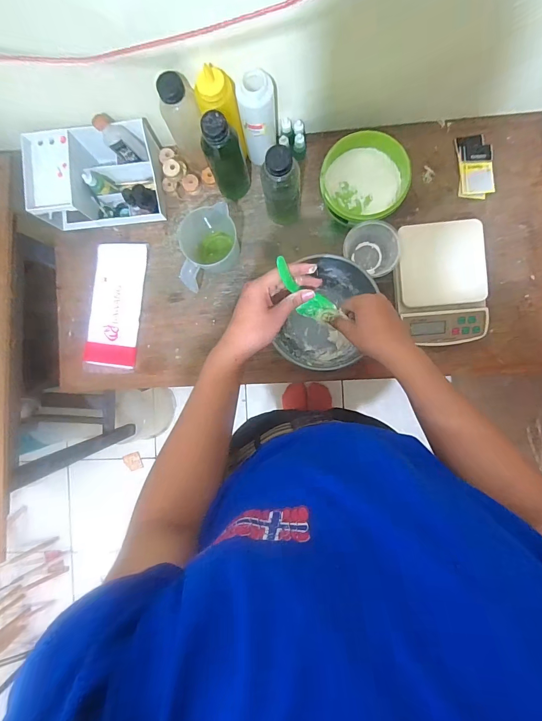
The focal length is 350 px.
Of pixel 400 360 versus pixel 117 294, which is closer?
pixel 400 360

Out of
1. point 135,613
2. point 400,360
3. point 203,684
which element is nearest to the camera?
point 203,684

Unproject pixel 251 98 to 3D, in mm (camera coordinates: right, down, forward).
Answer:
(-31, -408, 544)

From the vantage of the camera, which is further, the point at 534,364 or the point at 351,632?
the point at 534,364

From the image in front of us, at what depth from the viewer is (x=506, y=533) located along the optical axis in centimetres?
26.5

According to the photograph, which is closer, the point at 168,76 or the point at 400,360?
the point at 400,360

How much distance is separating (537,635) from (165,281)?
712mm

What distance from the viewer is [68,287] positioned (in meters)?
0.744

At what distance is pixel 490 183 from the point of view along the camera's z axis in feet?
2.175

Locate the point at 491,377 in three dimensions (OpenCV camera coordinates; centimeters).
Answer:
(59.2, 4.5, 93.7)

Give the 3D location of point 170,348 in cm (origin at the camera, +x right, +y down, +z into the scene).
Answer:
(-20.6, -2.3, 71.4)

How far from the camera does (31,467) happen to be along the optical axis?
2.614 feet

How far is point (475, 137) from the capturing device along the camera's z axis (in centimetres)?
67.2

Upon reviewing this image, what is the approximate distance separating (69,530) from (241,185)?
61.82 inches

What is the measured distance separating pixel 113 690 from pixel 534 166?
0.918 meters

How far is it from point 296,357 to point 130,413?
0.852 m

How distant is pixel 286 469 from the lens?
1.252ft

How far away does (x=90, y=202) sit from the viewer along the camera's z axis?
2.235ft

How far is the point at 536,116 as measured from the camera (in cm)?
66.2

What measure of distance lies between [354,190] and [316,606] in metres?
0.695

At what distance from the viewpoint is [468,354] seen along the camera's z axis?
2.216 ft

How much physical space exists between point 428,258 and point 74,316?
0.722m

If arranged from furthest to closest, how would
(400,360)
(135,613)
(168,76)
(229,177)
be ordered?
1. (229,177)
2. (168,76)
3. (400,360)
4. (135,613)
